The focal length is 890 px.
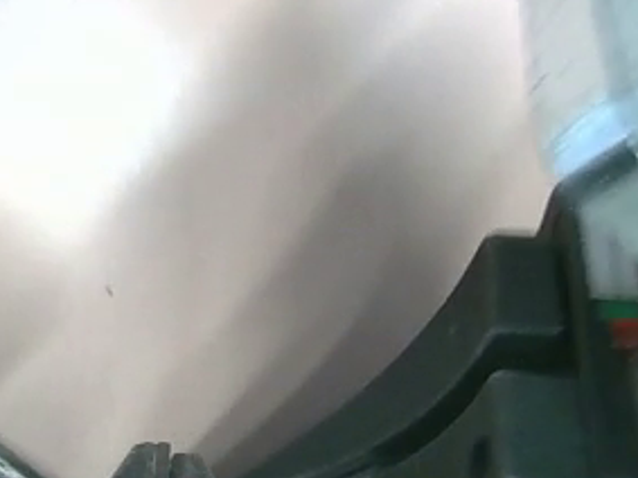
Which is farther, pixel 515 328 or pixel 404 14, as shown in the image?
pixel 404 14

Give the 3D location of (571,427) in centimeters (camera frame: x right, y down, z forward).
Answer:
(3.5, 2.7, 12.8)

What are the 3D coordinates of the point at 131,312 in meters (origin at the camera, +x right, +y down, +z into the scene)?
(-0.040, 0.016, 0.188)

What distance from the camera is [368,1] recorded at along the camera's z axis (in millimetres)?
191

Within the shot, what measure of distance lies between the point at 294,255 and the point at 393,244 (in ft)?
0.084

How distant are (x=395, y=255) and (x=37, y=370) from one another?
8.8 cm

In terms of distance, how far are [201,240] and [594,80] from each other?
0.361ft

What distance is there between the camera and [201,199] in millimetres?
187

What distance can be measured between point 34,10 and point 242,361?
90mm

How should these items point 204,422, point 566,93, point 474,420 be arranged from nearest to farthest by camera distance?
point 566,93
point 474,420
point 204,422

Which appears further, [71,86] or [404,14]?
[404,14]

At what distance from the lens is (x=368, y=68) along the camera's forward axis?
19.6 cm

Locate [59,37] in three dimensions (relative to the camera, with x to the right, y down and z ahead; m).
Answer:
(-0.048, -0.037, 0.163)

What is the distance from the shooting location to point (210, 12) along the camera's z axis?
0.576 ft

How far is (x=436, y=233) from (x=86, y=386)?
0.090 metres

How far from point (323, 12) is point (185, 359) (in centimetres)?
7.9

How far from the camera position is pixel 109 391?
19.2cm

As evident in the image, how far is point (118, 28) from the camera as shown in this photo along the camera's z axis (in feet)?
0.551

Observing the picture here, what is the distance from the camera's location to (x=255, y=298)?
202 millimetres

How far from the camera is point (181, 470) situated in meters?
0.125

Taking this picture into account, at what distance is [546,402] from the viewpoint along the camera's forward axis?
0.130m

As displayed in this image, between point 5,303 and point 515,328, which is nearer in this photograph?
point 515,328

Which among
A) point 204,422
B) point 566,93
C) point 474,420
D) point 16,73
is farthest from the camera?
point 204,422
